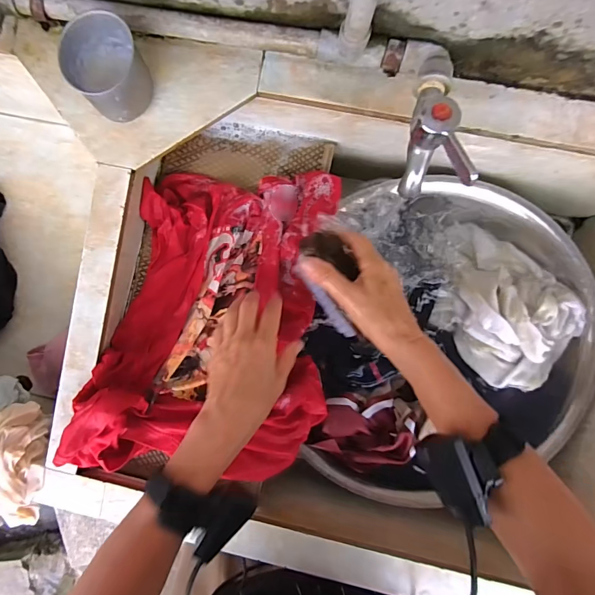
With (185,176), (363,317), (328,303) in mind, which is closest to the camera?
(363,317)

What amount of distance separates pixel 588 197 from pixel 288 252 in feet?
1.26

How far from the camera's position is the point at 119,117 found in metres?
0.40

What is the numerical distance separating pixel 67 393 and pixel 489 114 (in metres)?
0.53

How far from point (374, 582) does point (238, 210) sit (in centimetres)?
45.6

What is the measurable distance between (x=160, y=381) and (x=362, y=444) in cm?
26.7

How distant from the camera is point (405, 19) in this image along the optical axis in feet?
1.20

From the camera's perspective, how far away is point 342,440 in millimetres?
518

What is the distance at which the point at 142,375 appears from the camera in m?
0.43

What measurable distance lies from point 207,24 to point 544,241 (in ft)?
1.53

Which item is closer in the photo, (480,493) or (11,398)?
(480,493)

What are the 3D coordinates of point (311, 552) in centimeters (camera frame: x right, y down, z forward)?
(1.3, 28.9, 43.6)

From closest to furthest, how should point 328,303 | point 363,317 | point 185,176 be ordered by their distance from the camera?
point 363,317
point 328,303
point 185,176

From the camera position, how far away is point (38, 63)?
415 millimetres

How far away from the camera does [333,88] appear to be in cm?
43.4

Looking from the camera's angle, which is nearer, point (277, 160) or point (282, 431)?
point (282, 431)

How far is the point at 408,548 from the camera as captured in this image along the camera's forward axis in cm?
46.7

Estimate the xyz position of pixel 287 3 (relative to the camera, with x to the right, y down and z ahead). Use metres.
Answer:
(-0.013, -0.252, 0.366)

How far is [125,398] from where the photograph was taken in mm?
393

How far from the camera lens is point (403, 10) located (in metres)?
0.36

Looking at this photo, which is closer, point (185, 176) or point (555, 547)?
point (555, 547)

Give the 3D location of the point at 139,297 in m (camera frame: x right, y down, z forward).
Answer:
(-0.197, 0.001, 0.467)

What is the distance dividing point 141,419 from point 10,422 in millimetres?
147
